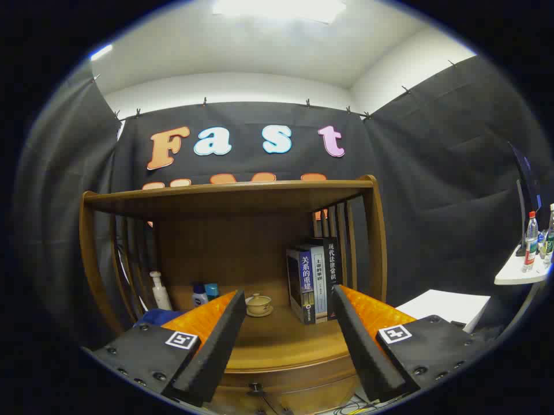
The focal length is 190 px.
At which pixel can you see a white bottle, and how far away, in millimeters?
[161, 291], 459 millimeters

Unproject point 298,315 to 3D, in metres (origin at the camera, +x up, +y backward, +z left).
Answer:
(-0.402, -0.517, -0.066)

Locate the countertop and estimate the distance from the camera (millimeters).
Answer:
(281, 346), 357 millimeters

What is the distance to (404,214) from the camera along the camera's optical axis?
1.282 metres

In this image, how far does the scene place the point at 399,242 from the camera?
126.0 cm

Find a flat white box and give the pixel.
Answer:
(446,305)

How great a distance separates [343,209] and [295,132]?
120.1cm

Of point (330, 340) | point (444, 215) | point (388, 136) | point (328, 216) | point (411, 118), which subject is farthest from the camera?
point (388, 136)

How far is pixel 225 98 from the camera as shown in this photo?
1541 mm

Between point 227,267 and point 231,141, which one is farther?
point 231,141

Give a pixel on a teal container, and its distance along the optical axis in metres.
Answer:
[212,290], 0.512 metres

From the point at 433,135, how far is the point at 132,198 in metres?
1.817

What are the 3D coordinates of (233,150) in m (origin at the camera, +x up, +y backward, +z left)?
(0.487, -1.316, 0.324)

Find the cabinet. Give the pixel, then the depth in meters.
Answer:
[235, 242], 0.646 meters

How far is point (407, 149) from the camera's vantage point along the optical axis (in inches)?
50.63

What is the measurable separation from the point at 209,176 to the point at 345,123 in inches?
56.18

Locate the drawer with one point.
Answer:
(287, 386)

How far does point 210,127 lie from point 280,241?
1203mm

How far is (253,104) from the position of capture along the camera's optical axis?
1.458 meters

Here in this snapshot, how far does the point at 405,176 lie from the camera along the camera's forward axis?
130.0cm

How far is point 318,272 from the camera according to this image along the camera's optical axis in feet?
1.606

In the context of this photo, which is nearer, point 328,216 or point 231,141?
point 328,216

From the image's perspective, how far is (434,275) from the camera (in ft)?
3.032
